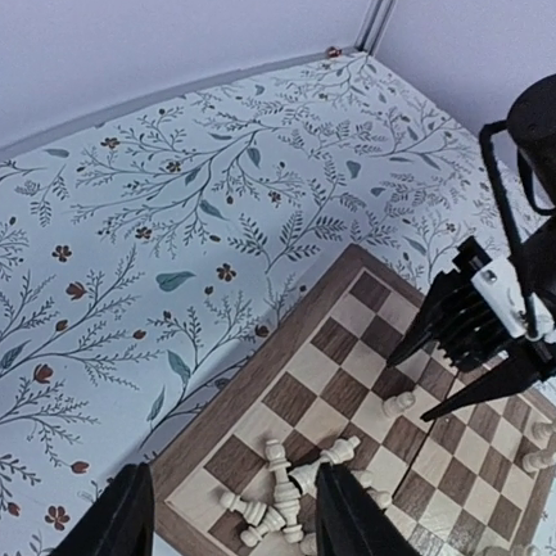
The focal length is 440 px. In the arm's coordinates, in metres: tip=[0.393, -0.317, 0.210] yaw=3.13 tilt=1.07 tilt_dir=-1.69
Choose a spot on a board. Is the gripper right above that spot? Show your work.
Board: pixel (312, 387)
Where the gripper would land: (179, 512)
Error right in the picture ≈ 0.092 m
Error up in the picture ≈ 0.089 m
Picture right, in the arm's axes = (cos(yaw), sin(yaw)) = (cos(3.13), sin(3.13)) = (-1.000, 0.012)
Picture up, in the arm's axes = (-sin(yaw), cos(yaw)) = (-0.012, -1.000)
Move = error right × picture right + error up × picture up = 0.092 × (-1.000, 0.012) + 0.089 × (-0.012, -1.000) = (-0.093, -0.088) m
Goal = tip + move = (0.393, -0.317) + (-0.093, -0.088) = (0.300, -0.405) m
Distance to move = √((-0.093)² + (-0.088)²) = 0.128 m
Lined up (within 0.02 m)? 0.128 ≥ 0.02, so no
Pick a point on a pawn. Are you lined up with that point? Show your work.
Pawn: pixel (253, 511)
Where the gripper would land: (179, 512)
Error right in the picture ≈ 0.044 m
Error up in the picture ≈ 0.001 m
Picture right, in the arm's axes = (cos(yaw), sin(yaw)) = (cos(3.13), sin(3.13)) = (-1.000, 0.012)
Picture up, in the arm's axes = (-sin(yaw), cos(yaw)) = (-0.012, -1.000)
Move = error right × picture right + error up × picture up = 0.044 × (-1.000, 0.012) + 0.001 × (-0.012, -1.000) = (-0.044, 0.000) m
Goal = tip + move = (0.393, -0.317) + (-0.044, 0.000) = (0.349, -0.317) m
Distance to move = √((-0.044)² + 0.000²) = 0.044 m
Lined up (within 0.02 m)? 0.044 ≥ 0.02, so no
